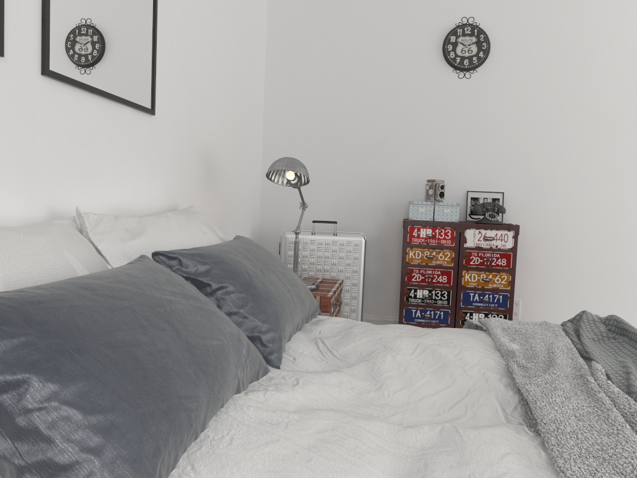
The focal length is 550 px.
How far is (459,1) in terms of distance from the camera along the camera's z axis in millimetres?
3867

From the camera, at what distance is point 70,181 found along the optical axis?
68.4 inches

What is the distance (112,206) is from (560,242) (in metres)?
3.08

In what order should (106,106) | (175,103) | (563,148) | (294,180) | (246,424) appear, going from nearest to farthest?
(246,424), (106,106), (175,103), (294,180), (563,148)

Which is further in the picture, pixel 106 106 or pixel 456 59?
pixel 456 59

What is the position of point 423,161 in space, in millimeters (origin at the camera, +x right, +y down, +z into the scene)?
(754, -557, 3969)

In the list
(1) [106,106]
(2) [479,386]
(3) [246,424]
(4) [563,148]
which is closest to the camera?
(3) [246,424]

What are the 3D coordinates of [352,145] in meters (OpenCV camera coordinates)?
(0.25, -0.68, 4.03)

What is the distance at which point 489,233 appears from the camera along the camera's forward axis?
3.66 metres

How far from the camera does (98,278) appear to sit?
1.11 m

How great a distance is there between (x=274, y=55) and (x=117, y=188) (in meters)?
2.39

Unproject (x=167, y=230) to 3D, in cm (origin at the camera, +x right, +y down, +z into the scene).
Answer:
(-50, -3, 182)

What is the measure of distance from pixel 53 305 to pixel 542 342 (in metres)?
1.63

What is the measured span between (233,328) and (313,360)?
0.45 m

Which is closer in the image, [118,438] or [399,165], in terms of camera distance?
[118,438]

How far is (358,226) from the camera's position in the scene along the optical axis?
4.06m

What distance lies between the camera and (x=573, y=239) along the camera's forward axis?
3855mm

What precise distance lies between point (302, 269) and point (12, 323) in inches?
119

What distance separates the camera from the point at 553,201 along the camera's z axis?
3860 mm

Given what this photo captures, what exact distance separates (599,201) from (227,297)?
314 centimetres

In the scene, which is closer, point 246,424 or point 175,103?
point 246,424

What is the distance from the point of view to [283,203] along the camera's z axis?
4.13 metres

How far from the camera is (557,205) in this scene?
3.86 metres
